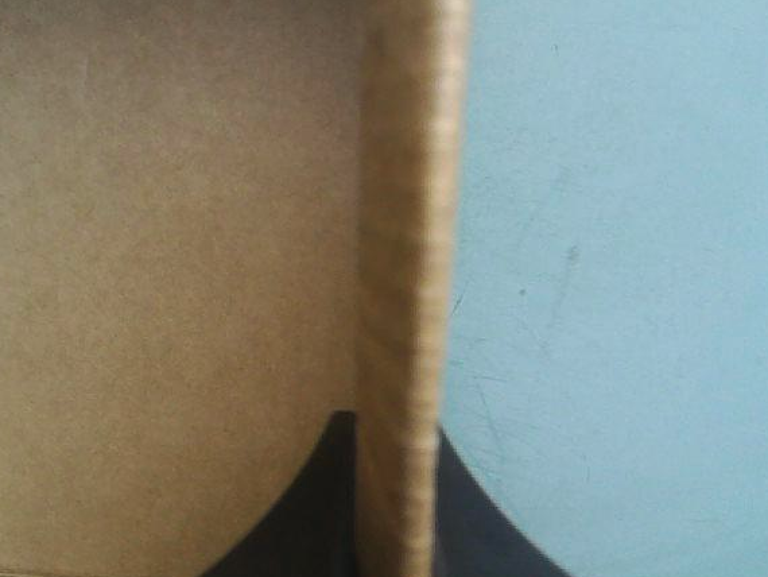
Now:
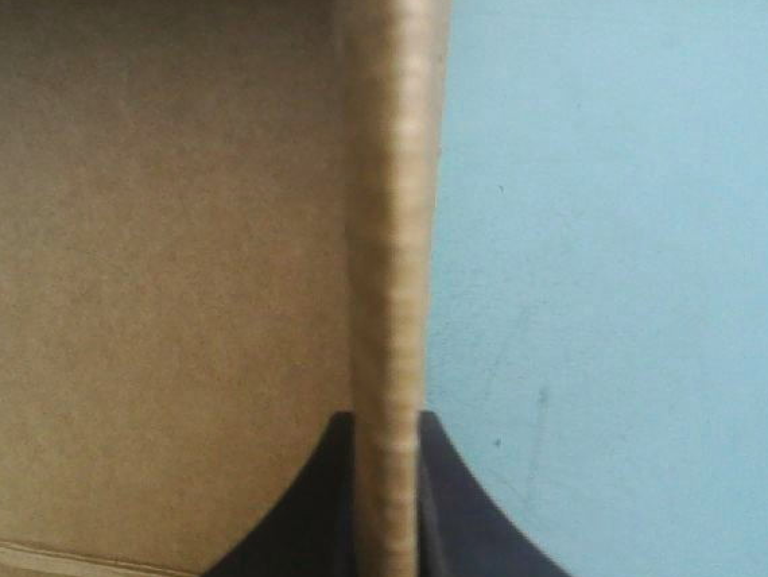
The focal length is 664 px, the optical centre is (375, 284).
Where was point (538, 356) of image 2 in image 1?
[572, 215]
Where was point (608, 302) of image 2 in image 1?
[649, 169]
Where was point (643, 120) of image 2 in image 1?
out of view
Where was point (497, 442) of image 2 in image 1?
[522, 292]
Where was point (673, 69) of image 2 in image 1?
out of view
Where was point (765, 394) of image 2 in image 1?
out of view
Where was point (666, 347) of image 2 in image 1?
[700, 216]
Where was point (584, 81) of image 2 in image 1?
out of view
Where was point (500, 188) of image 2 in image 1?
[554, 46]
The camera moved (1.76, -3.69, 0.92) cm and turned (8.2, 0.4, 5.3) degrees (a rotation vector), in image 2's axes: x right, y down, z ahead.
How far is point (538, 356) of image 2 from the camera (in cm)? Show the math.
Match in image 1: (572, 215)
Lens distortion: small
With the camera's turn undone = (572, 215) rotated by (-8.2, -0.4, -5.3) degrees = (563, 293)
Shift in y = 293 − 356 = -63 px
Pixels from centre = 293 − 284 = 9 px
Depth = (focal length × move down − pixels from centre × move ahead) ÷ shift = (664 × (-3.69) − 9 × 0.92) ÷ (-63) = (-2450.16 − 8.28) ÷ (-63) = -2458.44 ÷ (-63) = 39.0 cm
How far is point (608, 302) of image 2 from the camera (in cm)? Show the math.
Match in image 1: (649, 169)
Lens distortion: small
With the camera's turn undone = (649, 169) rotated by (-8.2, -0.4, -5.3) degrees = (632, 241)
Shift in y = 241 − 302 = -61 px
Pixels from centre = 241 − 284 = -43 px
Depth = (focal length × move down − pixels from centre × move ahead) ÷ shift = (664 × (-3.69) − (-43) × 0.92) ÷ (-61) = (-2450.16 − (-39.56)) ÷ (-61) = -2410.6 ÷ (-61) = 39.5 cm
